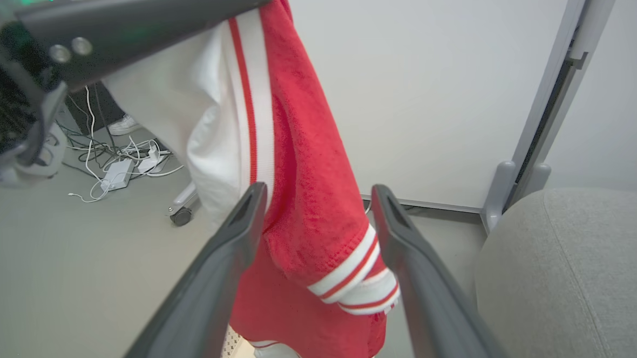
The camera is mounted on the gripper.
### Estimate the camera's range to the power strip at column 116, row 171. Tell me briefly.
1156 mm.

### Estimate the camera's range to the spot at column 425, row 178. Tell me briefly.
749 mm.

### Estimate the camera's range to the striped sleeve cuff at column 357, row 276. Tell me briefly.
129 mm.

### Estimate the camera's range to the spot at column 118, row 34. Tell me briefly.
76 mm.

